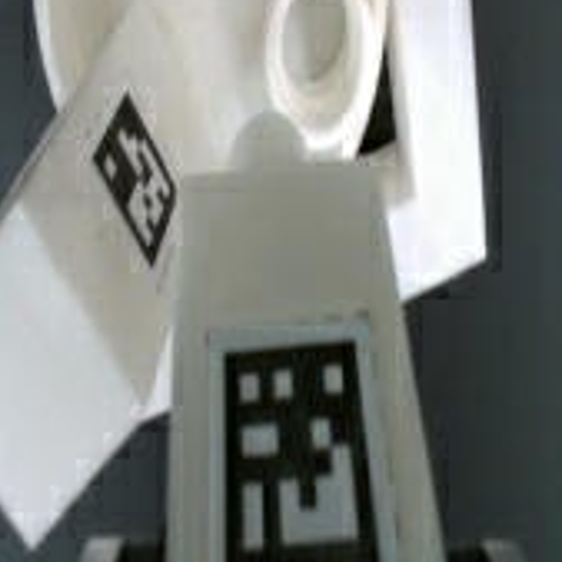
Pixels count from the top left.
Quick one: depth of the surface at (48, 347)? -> 10.8 centimetres
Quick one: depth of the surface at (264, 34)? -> 16.4 centimetres
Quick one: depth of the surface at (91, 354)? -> 10.9 centimetres
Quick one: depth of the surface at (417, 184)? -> 16.9 centimetres
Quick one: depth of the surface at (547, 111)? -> 19.5 centimetres
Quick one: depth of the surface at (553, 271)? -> 21.2 centimetres
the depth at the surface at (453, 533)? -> 24.6 centimetres
